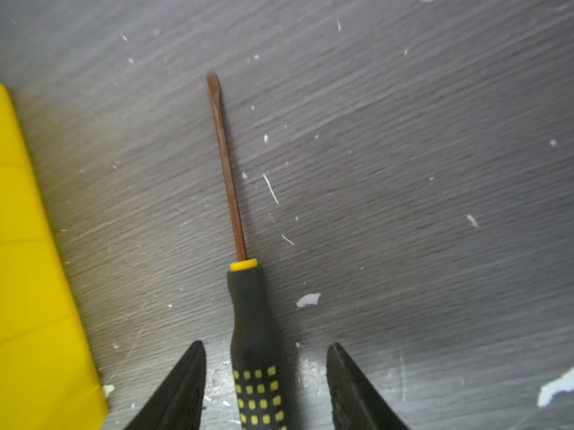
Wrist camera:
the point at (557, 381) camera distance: 0.105m
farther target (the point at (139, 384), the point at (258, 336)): the point at (139, 384)
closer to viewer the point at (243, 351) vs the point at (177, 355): the point at (243, 351)
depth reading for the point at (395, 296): 0.114m
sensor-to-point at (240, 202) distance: 0.126m
